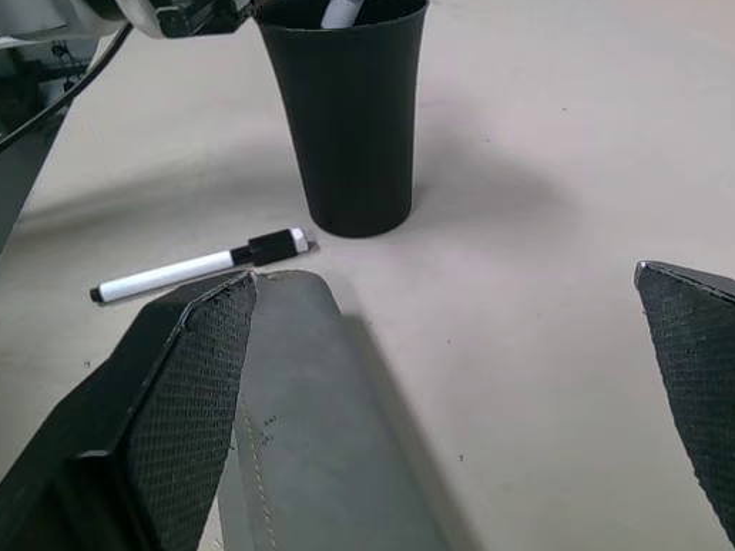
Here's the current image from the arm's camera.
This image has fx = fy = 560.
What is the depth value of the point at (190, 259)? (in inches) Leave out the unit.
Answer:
12.2
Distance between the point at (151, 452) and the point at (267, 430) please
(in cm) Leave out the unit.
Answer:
12.5
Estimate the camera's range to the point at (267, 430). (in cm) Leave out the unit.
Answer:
18.5
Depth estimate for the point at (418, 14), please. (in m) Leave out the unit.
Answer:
0.244
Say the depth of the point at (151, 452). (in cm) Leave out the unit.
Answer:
6.4
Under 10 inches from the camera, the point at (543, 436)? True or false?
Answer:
True.
